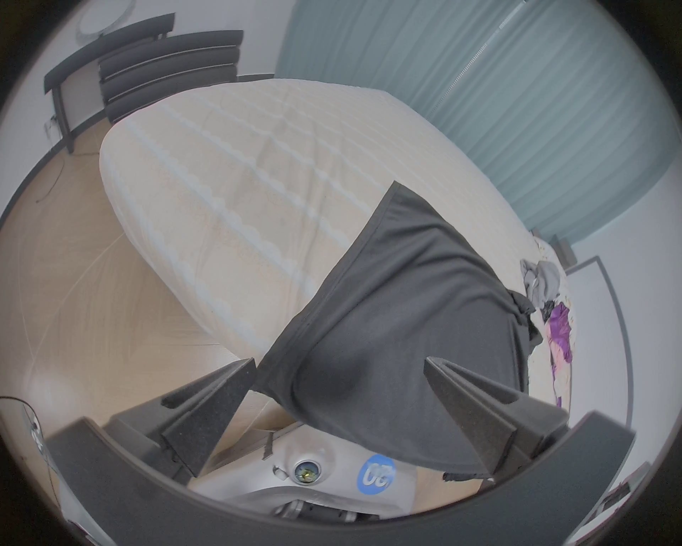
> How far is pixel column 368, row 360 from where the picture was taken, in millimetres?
172 mm
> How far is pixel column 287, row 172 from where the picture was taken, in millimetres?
234 mm
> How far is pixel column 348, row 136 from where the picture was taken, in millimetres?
345 mm
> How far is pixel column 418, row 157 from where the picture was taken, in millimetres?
451 mm
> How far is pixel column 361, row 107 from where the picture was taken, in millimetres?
490 mm
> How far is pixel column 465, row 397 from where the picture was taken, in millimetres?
54 mm
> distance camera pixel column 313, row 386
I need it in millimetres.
155 mm
